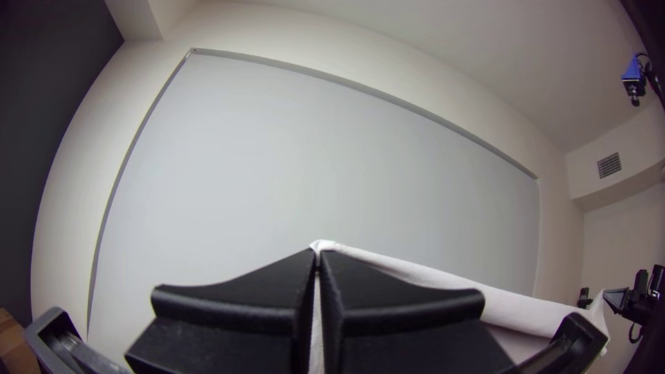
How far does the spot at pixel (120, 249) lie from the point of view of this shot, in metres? approximately 0.593 m
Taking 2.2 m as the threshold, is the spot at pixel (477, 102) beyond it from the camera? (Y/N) N
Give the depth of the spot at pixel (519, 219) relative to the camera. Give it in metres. approximately 0.800 m
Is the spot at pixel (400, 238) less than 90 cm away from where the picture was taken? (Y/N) Y
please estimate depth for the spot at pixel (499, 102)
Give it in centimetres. approximately 100.3 cm
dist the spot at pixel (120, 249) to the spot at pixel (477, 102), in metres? approximately 1.662 m
